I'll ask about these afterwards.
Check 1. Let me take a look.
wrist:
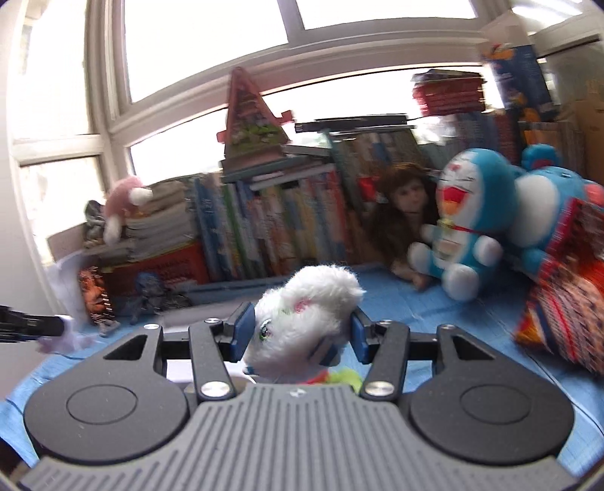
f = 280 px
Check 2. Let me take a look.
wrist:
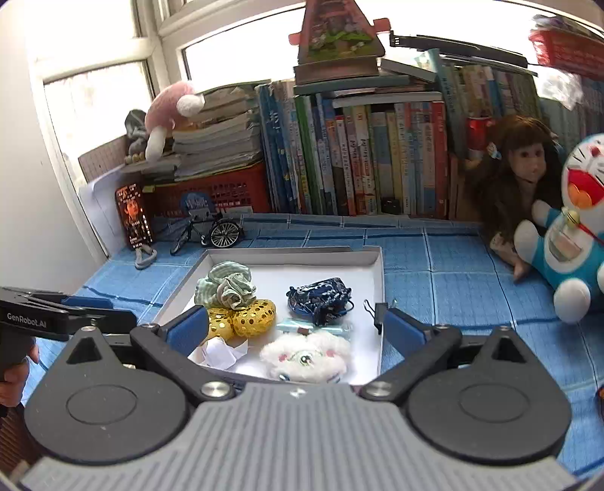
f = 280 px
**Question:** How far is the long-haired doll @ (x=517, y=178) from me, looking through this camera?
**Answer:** 13.1 inches

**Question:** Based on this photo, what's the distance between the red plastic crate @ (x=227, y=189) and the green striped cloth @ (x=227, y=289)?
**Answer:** 12.2 inches

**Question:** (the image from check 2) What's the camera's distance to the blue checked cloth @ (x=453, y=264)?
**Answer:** 15.1 inches

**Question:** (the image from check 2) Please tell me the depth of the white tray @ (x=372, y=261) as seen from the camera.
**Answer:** 16.4 inches

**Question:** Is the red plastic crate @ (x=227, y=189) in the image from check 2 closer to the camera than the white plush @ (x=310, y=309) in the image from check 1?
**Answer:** no

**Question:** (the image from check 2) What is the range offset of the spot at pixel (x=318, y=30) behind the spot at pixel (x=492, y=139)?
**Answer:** 3.9 inches

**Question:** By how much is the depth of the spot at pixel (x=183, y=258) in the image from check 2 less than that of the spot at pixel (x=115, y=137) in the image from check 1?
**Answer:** 10.8 inches

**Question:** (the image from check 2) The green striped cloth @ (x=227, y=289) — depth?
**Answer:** 13.4 inches

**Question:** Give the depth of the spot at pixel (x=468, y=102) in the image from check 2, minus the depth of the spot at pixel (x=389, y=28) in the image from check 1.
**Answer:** -7.9 inches

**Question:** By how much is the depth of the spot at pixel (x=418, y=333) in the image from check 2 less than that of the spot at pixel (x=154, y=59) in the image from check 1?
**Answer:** 26.9 inches

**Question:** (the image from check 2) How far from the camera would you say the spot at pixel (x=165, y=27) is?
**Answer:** 23.4 inches

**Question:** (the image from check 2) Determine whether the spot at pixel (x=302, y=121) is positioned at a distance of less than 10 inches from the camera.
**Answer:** no

